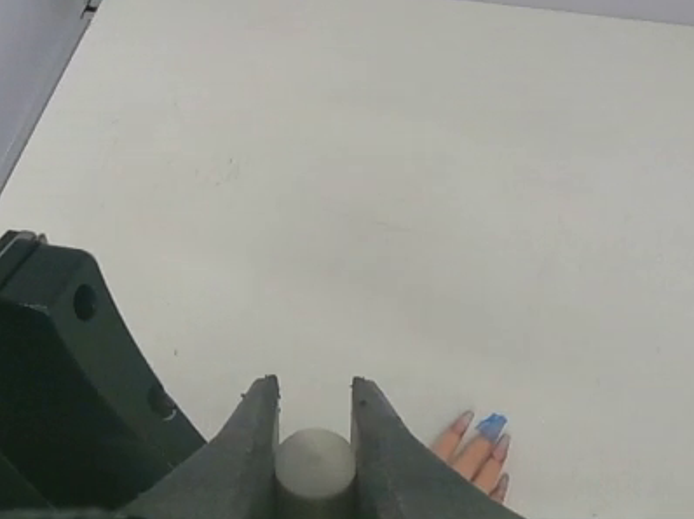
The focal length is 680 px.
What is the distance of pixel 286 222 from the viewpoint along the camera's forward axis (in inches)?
25.80

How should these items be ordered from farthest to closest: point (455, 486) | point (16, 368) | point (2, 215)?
point (2, 215) > point (16, 368) > point (455, 486)

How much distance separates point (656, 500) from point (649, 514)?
11 millimetres

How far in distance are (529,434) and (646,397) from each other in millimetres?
92

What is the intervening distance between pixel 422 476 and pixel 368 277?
52.3 cm

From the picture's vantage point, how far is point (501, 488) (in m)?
0.512

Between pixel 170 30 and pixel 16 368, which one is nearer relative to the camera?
pixel 16 368

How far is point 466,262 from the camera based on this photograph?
1.957 feet

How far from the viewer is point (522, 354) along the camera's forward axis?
554 millimetres

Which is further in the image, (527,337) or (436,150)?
(436,150)

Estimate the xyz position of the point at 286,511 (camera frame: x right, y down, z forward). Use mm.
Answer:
(-10, 43, 113)

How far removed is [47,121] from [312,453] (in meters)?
0.781

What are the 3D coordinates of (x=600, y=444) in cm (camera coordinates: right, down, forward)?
(19.3, 14.1, 51.3)

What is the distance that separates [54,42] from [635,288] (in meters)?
0.753

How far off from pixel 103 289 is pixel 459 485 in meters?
0.099

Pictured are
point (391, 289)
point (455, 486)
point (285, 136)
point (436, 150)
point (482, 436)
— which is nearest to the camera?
point (455, 486)

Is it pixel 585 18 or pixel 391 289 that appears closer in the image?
pixel 391 289

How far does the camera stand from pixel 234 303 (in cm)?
63.5

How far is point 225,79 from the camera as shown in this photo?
2.439 feet

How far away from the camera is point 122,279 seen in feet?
2.222

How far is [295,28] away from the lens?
0.745m

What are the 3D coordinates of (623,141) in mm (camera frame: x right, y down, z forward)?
(239, -101, 605)

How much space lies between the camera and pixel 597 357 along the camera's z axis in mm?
539
